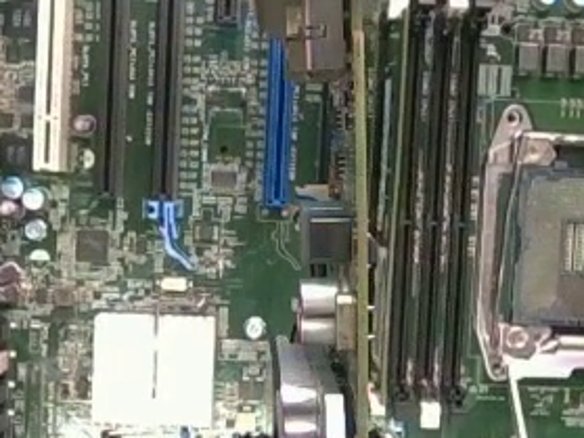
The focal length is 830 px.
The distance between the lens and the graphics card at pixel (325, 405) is 13.9cm.
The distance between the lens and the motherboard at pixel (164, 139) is 30.1cm.
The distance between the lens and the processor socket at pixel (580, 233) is 31.1cm.
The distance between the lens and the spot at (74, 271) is 30.3cm.
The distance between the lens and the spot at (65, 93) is 29.2cm.
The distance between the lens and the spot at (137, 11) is 30.1cm.
